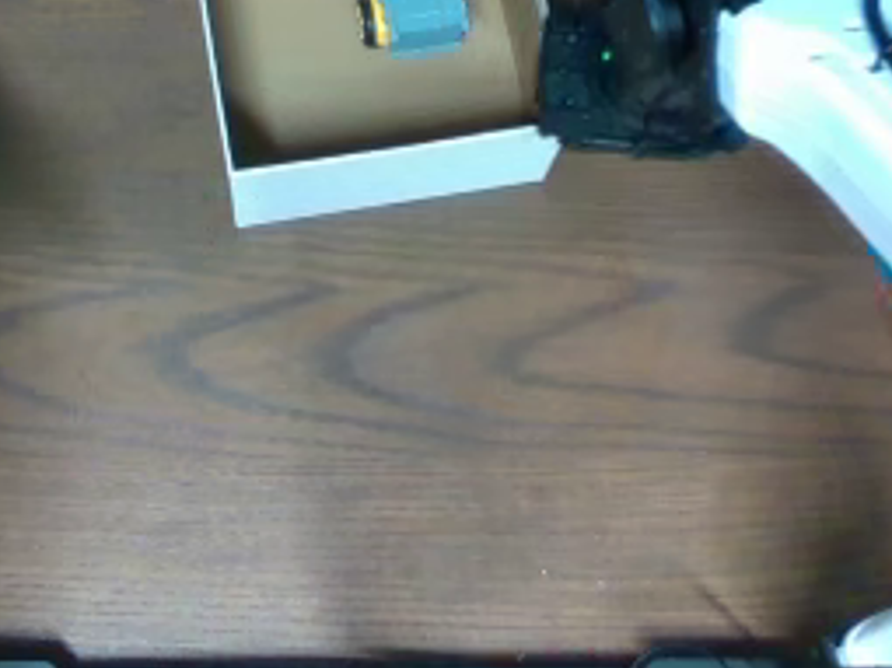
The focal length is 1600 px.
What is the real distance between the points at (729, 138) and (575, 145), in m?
0.074
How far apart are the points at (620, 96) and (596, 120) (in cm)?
3.5
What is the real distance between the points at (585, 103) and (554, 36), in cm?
3.7
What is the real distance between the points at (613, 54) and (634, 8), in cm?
10.8
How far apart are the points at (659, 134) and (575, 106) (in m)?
0.043
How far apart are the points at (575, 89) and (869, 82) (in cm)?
24.9
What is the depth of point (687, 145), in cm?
78.2
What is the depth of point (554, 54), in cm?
79.1
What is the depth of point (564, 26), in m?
0.795
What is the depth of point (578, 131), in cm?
78.3
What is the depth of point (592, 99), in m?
0.787
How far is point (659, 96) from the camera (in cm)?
71.7
